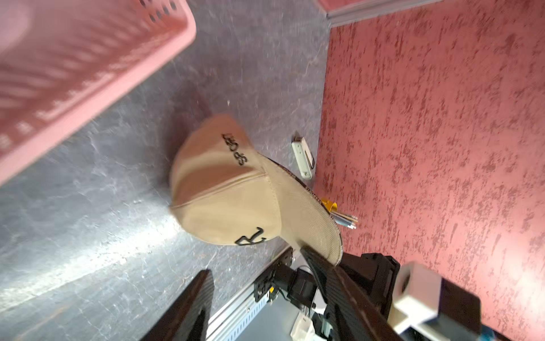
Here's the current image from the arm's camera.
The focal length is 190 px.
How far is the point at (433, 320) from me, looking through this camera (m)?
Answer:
approx. 0.139 metres
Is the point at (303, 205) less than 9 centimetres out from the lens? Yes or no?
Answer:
no
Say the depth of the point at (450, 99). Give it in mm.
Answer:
approx. 539 millimetres
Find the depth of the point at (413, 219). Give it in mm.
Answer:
approx. 635 millimetres
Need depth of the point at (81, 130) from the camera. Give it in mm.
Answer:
approx. 211 millimetres
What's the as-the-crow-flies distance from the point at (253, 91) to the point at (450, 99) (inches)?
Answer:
approx. 22.0 inches
